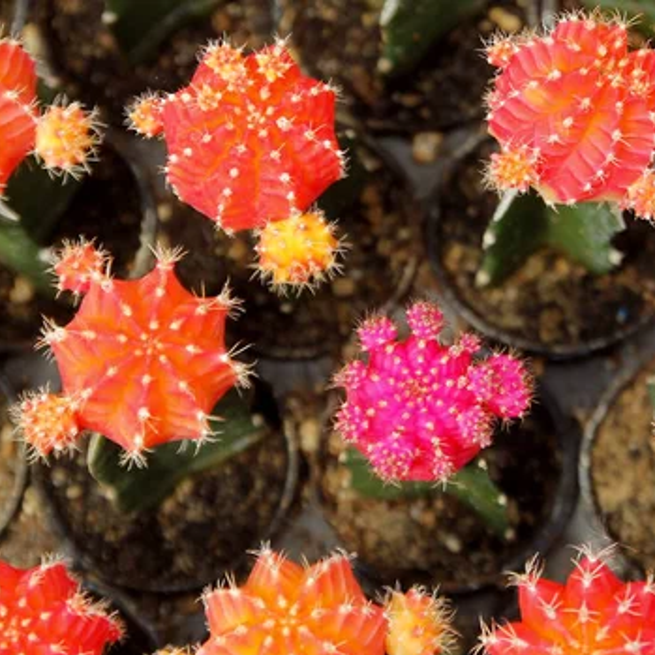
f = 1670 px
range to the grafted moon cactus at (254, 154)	339 millimetres
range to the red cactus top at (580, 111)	333 millimetres
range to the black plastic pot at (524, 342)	400 millimetres
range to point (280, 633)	326 millimetres
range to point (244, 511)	397 millimetres
